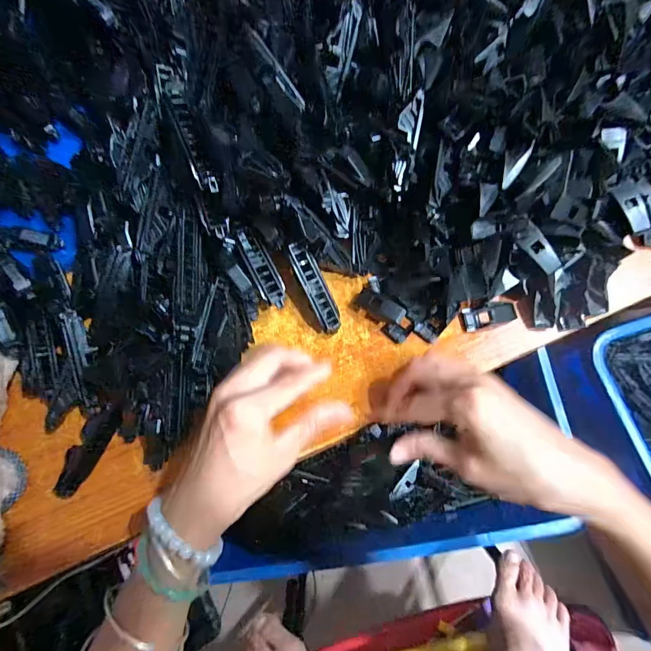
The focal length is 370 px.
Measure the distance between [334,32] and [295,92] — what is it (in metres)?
0.061

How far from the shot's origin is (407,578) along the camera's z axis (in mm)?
779

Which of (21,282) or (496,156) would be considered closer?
(496,156)

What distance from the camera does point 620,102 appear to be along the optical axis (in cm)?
28.1

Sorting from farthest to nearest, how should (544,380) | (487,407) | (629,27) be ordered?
(544,380) > (629,27) > (487,407)

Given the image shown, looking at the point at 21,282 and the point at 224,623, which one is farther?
the point at 224,623

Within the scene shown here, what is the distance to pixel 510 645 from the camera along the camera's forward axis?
394mm

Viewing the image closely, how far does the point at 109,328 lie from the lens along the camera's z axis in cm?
29.6

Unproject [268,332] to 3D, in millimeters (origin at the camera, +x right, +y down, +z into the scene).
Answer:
(-49, 6, 315)

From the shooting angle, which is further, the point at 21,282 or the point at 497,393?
the point at 21,282

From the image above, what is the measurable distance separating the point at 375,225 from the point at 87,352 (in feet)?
0.827

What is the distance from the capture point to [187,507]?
22.5 cm

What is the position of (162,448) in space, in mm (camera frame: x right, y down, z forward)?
(-127, 95, 287)

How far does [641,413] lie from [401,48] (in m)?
0.652

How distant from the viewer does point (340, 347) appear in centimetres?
30.6

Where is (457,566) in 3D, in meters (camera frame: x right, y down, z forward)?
(0.274, 0.500, 0.767)

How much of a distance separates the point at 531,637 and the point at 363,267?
0.431m

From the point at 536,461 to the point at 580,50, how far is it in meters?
0.291

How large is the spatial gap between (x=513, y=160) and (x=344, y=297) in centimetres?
16.0

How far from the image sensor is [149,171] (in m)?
0.288

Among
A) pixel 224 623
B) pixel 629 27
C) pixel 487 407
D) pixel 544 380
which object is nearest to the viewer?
pixel 487 407

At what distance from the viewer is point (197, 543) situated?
0.741 feet

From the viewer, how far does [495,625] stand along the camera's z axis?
41.9 centimetres
